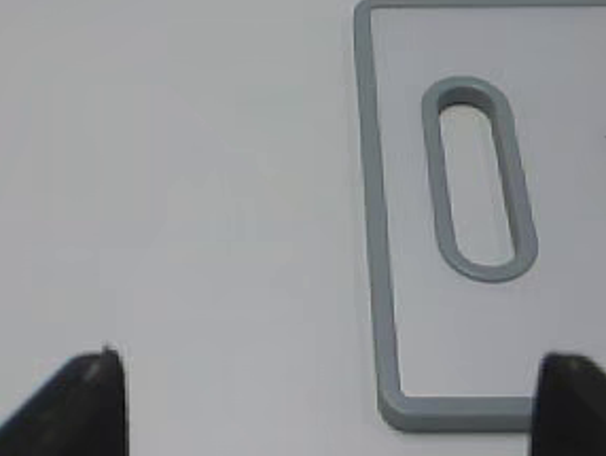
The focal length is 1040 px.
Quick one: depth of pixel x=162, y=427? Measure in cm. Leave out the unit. 37.9
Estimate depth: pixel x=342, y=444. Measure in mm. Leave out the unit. 375
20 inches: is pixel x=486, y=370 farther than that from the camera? no
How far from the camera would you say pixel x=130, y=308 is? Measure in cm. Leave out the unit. 41.0
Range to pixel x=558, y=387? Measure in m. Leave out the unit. 0.110
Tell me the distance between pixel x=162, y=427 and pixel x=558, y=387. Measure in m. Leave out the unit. 0.285
